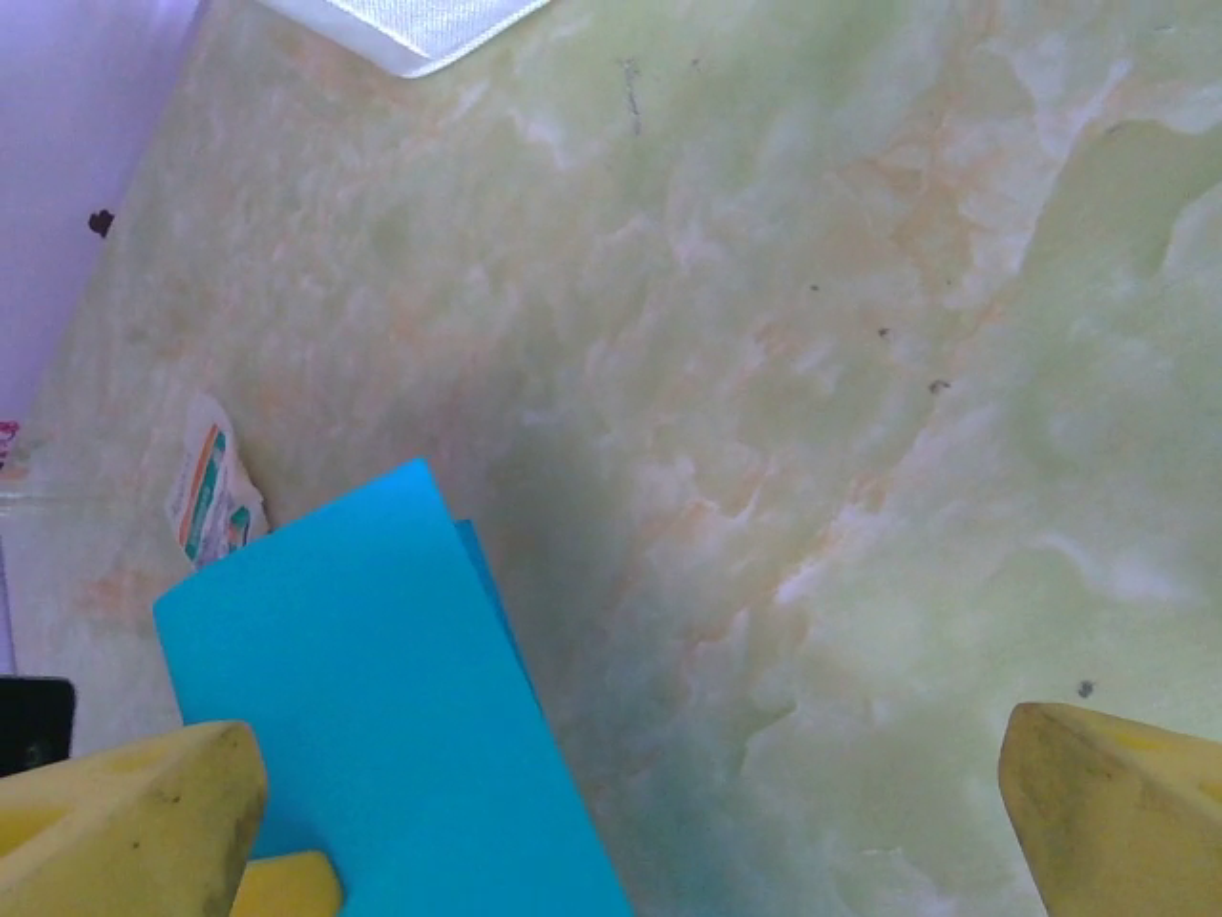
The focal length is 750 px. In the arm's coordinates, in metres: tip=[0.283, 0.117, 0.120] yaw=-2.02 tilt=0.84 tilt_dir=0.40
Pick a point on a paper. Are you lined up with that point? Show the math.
Paper: at (361, 707)
Going straight down, the gripper lands at: (924, 634)
Gap right in the picture: about -0.113 m
Gap up in the picture: about -0.017 m
Picture right, in the arm's axes = (cos(yaw), sin(yaw)) = (cos(-2.02), sin(-2.02)) = (-0.434, -0.901)
Picture up, in the arm's axes = (-sin(yaw), cos(yaw)) = (0.901, -0.434)
Move = gap right * picture right + gap up * picture up = -0.113 * (-0.434, -0.901) + (-0.017) * (0.901, -0.434) = (0.034, 0.109) m
Target = tip + move = (0.283, 0.117) + (0.034, 0.109) = (0.317, 0.226) m
Length of the move = sqrt(0.034^2 + 0.109^2) = 0.114 m
Lined up (within 0.02 m)? 0.114 >= 0.02, so no
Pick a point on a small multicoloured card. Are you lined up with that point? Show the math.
Small multicoloured card: at (210, 495)
Going straight down, the gripper lands at: (924, 634)
Gap right in the picture: about -0.372 m
Gap up in the picture: about 0.048 m
Picture right, in the arm's axes = (cos(yaw), sin(yaw)) = (cos(-2.02), sin(-2.02)) = (-0.434, -0.901)
Picture up, in the arm's axes = (-sin(yaw), cos(yaw)) = (0.901, -0.434)
Move = gap right * picture right + gap up * picture up = -0.372 * (-0.434, -0.901) + 0.048 * (0.901, -0.434) = (0.205, 0.314) m
Target = tip + move = (0.283, 0.117) + (0.205, 0.314) = (0.488, 0.431) m
Length of the move = sqrt(0.205^2 + 0.314^2) = 0.375 m
Lined up (within 0.02 m)? 0.375 >= 0.02, so no
